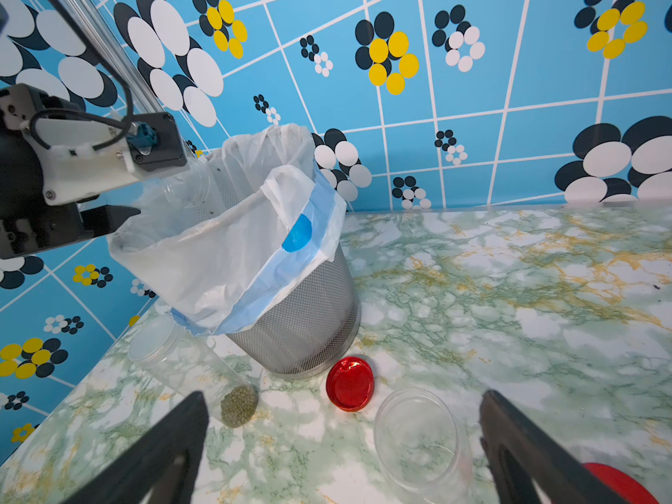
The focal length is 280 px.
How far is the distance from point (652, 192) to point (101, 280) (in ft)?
3.58

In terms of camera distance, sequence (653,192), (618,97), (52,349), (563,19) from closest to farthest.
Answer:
(563,19) → (618,97) → (653,192) → (52,349)

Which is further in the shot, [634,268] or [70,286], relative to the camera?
[70,286]

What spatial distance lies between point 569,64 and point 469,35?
0.14 m

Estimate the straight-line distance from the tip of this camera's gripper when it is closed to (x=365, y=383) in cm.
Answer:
30.1

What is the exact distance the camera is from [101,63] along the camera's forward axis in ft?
2.13

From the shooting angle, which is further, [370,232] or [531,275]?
[370,232]

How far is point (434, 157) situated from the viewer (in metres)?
0.55

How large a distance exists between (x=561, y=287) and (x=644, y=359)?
0.11 m

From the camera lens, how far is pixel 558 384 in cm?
30.7

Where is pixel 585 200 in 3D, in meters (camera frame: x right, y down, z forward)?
(0.431, -0.082, 0.483)

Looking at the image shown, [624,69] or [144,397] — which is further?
[144,397]

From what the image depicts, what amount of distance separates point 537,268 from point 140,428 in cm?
64.9

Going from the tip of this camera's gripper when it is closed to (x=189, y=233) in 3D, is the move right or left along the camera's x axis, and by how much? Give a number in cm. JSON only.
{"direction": "left", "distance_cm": 12.1}

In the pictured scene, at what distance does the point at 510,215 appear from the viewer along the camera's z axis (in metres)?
0.51

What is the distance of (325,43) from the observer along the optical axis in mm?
492

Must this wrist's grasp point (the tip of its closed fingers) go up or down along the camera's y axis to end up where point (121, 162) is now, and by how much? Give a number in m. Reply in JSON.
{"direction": "up", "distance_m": 0.107}

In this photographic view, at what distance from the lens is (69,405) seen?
53.2cm

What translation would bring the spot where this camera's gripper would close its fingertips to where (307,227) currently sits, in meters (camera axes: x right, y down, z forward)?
(-0.023, -0.068, 0.133)

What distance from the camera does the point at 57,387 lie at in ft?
2.00

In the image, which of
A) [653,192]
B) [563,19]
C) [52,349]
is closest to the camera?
[563,19]

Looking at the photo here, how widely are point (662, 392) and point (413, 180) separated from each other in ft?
1.47

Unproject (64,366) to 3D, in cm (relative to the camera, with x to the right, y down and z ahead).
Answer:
(-59.3, 23.4, 61.9)

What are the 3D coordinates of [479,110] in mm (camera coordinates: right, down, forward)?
(236, -218, 459)

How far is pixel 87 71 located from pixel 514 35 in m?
0.85

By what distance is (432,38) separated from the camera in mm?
423

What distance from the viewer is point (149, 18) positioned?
58.9 centimetres
